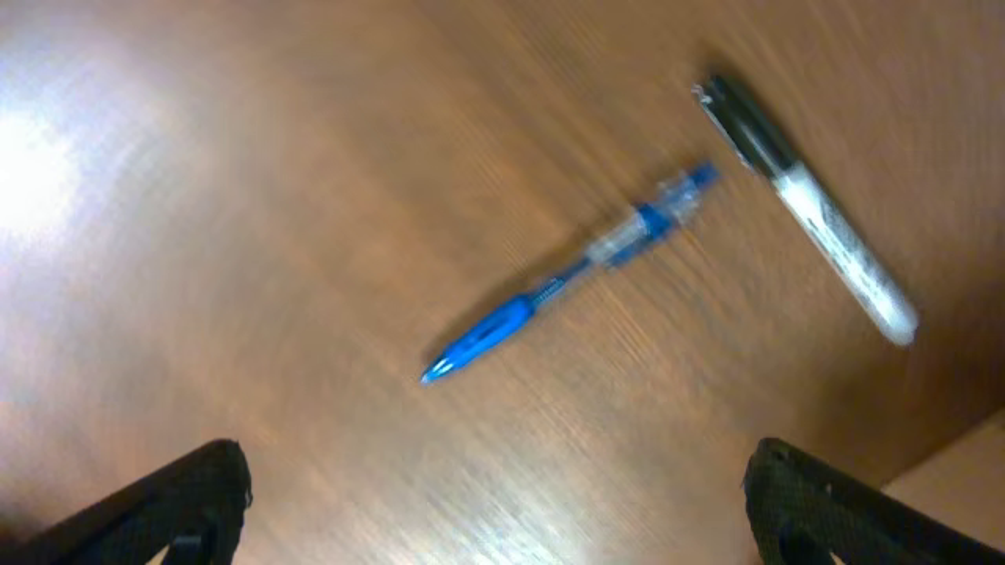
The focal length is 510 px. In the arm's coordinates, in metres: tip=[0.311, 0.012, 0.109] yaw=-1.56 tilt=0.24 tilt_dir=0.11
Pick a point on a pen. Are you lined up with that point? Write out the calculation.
Pen: pixel (765, 151)
Where the gripper would land: (509, 307)
Gap right in the picture ≈ 0.095 m
Gap up in the picture ≈ 0.063 m
Picture right, in the arm's axes = (cos(yaw), sin(yaw)) = (cos(-1.56), sin(-1.56)) = (0.011, -1.000)
Picture up, in the arm's axes = (-sin(yaw), cos(yaw)) = (1.000, 0.011)
Move = gap right × picture right + gap up × picture up = 0.095 × (0.011, -1.000) + 0.063 × (1.000, 0.011) = (0.064, -0.094) m
Goal = tip + move = (0.311, 0.012) + (0.064, -0.094) = (0.375, -0.082) m
Distance to move = √(0.064² + (-0.094)²) = 0.114 m
Lined up (within 0.02 m)? 0.114 ≥ 0.02, so no
